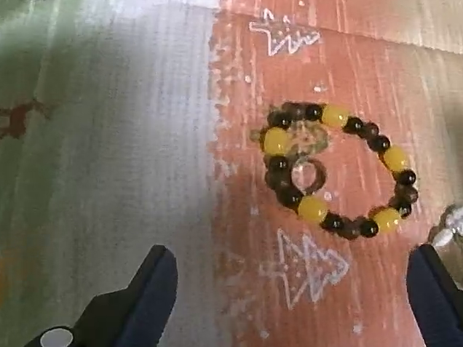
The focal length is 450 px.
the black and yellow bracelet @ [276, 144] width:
8.9 cm
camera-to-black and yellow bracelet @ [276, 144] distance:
22.9 cm
